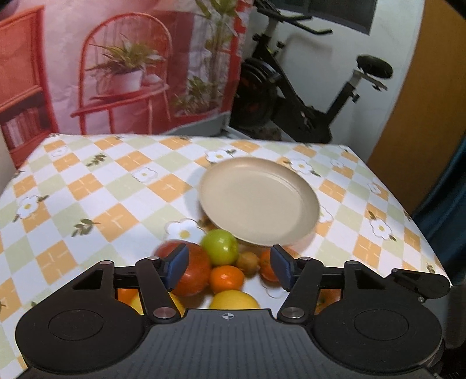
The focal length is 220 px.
Operator: How much is the width of the shallow beige plate (metres)? A rough figure will do.
Robot: 0.19 meters
Operator: From this vantage point, how far off is the exercise bike (metres)? A rough figure will do.
Robot: 1.29 meters
Operator: Depth of the green apple from the viewer (metres)? A rough figure will do.
Robot: 0.24 meters
